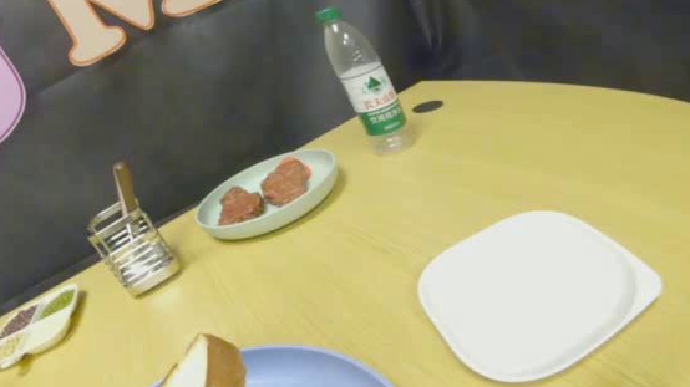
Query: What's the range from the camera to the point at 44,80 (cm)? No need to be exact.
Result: 60 cm.
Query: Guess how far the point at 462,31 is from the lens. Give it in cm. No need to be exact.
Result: 111 cm.
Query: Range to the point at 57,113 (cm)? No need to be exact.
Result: 62 cm.
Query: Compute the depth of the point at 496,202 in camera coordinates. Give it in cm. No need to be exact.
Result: 37 cm.
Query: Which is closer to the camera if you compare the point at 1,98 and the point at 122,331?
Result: The point at 122,331.
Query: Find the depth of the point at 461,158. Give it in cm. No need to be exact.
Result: 48 cm.
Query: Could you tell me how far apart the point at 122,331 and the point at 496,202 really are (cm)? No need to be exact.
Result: 41 cm.
